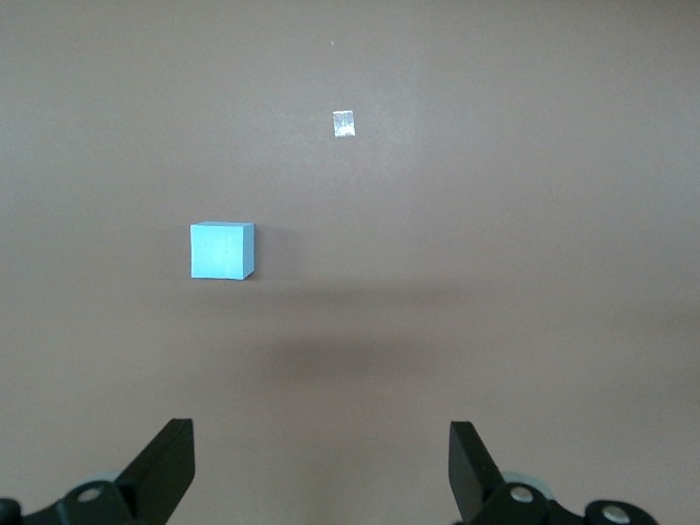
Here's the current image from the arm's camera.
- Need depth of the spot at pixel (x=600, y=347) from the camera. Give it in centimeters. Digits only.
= 57.7
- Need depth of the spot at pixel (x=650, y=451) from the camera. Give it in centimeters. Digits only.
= 60.5
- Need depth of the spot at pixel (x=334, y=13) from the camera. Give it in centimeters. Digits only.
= 50.1
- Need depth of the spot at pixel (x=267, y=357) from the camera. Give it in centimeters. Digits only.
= 57.6
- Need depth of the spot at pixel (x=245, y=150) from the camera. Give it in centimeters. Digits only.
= 52.7
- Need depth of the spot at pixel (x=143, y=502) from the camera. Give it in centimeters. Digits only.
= 11.5
